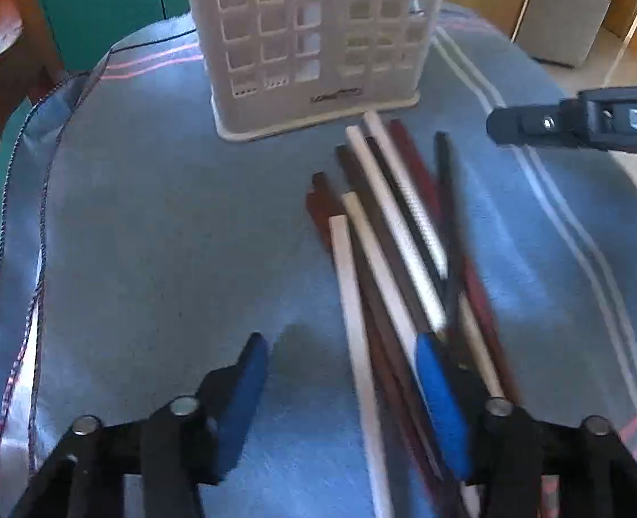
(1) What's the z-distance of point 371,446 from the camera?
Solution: I'd estimate 11.1 cm.
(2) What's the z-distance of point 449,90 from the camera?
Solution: I'd estimate 21.0 cm.
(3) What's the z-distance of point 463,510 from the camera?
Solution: I'd estimate 9.6 cm.
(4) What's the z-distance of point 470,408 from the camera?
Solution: I'd estimate 7.5 cm.
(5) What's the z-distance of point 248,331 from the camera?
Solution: I'd estimate 13.5 cm.
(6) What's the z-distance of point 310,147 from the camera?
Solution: I'd estimate 18.5 cm.
